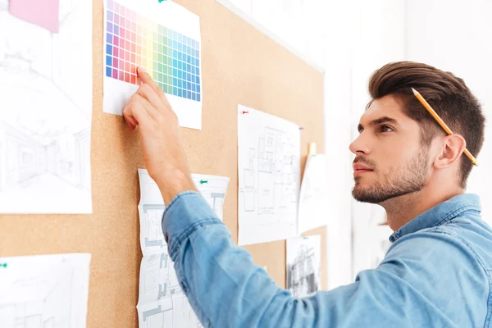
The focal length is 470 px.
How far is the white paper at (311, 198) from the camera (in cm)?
148.7
